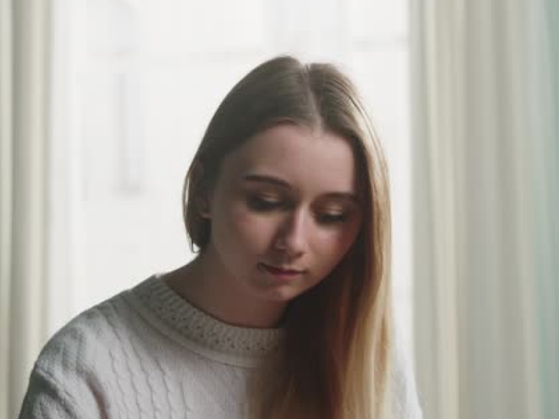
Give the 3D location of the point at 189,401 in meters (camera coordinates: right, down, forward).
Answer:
(-0.12, 0.26, 1.17)

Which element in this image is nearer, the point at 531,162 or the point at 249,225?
the point at 249,225

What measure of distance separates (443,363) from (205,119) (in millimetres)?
923

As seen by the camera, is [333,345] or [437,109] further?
[437,109]

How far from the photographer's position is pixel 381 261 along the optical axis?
3.85 ft

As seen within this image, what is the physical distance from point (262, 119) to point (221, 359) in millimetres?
358

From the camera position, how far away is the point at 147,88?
2.39 metres

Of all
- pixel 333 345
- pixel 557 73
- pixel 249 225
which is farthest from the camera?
pixel 557 73

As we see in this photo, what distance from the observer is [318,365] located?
4.17 ft

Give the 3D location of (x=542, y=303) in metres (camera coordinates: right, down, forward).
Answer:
(0.62, 0.22, 1.98)

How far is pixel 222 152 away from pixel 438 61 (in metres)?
1.07

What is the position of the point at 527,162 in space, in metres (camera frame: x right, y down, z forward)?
(0.58, -0.11, 1.98)

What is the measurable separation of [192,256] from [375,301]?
1233 mm

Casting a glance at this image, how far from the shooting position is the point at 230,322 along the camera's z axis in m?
1.21

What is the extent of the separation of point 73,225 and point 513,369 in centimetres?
122

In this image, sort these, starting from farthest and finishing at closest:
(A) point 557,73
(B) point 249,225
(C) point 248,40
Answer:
1. (C) point 248,40
2. (A) point 557,73
3. (B) point 249,225

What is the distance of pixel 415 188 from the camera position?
2026mm

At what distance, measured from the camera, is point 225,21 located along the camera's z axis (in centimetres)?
235

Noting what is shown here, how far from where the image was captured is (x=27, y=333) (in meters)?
2.27

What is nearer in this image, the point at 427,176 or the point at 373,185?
the point at 373,185

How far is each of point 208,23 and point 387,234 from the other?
4.49 ft

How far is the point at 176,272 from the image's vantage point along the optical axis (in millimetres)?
1226

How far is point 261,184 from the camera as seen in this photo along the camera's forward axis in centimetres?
105
